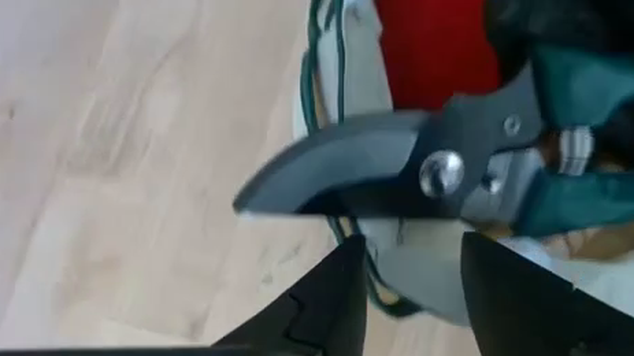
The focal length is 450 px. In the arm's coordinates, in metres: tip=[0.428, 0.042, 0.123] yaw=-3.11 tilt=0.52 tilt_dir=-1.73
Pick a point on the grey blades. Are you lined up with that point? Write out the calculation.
Grey blades: pixel (337, 174)
Spot straight below the gripper: (404, 248)
Gap right in the picture ≈ -0.017 m
Gap up in the picture ≈ 0.019 m
Picture right, in the arm's axes = (cos(yaw), sin(yaw)) = (cos(-3.11), sin(-3.11)) = (-1.000, -0.032)
Picture up, in the arm's axes = (-sin(yaw), cos(yaw)) = (0.032, -1.000)
Move = gap right * picture right + gap up * picture up = -0.017 * (-1.000, -0.032) + 0.019 * (0.032, -1.000) = (0.018, -0.018) m
New position = tip + move = (0.428, 0.042) + (0.018, -0.018) = (0.446, 0.024) m
Length of the move = sqrt(0.018^2 + (-0.018)^2) = 0.025 m
Lined up (within 0.02 m)? 0.025 >= 0.02, so no
